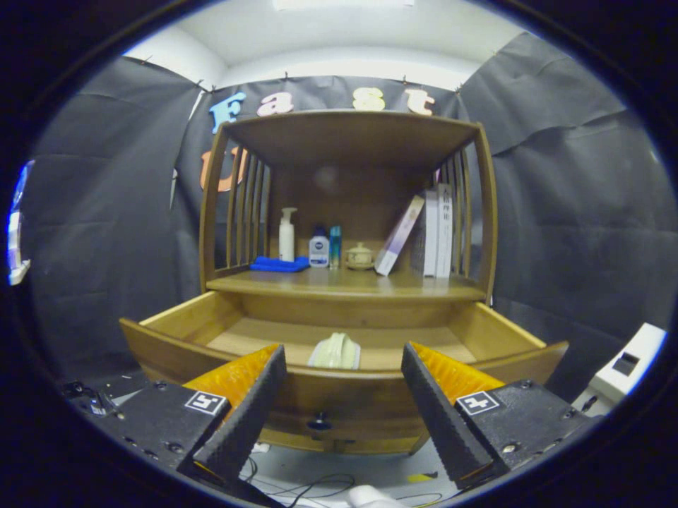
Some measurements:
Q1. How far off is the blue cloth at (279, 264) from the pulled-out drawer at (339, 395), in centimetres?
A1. Around 48.0cm, point to point.

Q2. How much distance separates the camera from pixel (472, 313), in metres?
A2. Estimated at 0.367m.

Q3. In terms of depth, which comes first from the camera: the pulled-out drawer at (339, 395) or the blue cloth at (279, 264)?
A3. The closer one is the pulled-out drawer.

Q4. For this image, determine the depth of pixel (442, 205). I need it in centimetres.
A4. It's 53.7cm away.

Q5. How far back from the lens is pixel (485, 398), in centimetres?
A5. 5.9cm, roughly.

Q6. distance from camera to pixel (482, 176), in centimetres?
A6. Close to 36.8cm.

